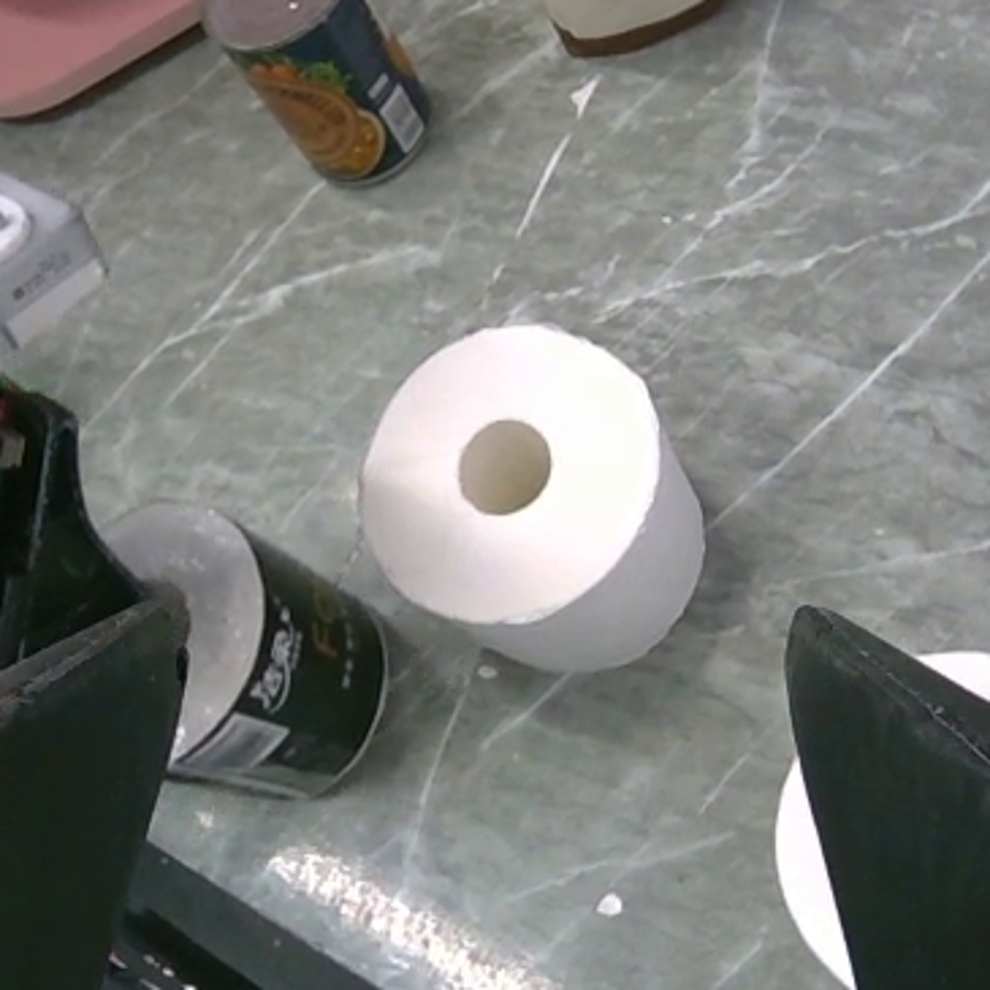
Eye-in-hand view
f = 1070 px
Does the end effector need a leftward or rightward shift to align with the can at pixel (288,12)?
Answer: Left.
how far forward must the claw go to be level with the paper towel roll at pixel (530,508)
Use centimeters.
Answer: About 15.1 centimeters.
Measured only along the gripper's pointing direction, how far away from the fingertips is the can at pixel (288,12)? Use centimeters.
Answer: About 38.6 centimeters.
